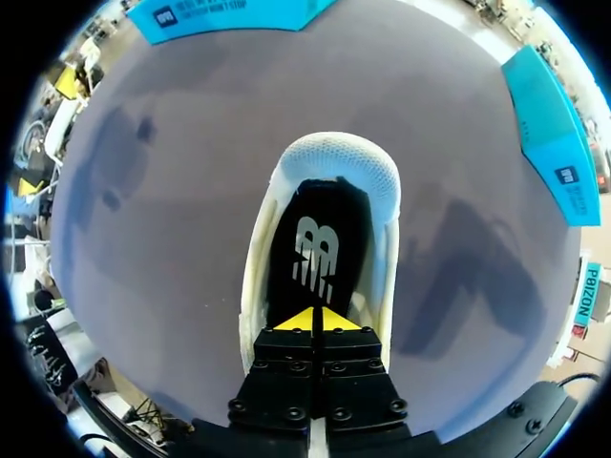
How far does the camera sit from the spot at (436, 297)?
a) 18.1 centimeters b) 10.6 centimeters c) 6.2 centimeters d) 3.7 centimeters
a)
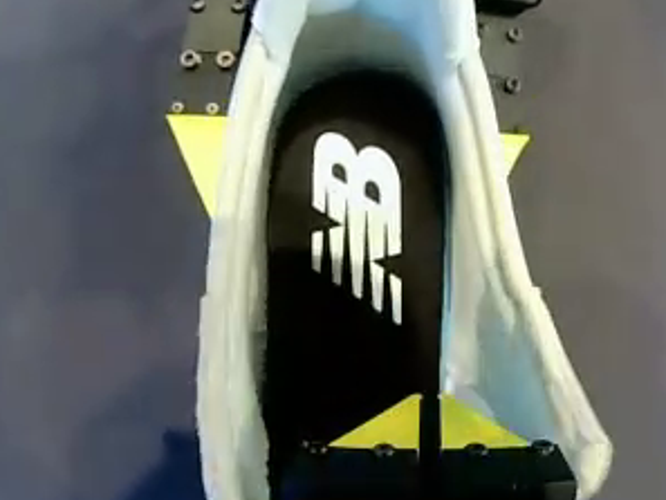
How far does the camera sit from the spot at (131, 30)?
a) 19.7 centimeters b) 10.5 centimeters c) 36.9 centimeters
a)
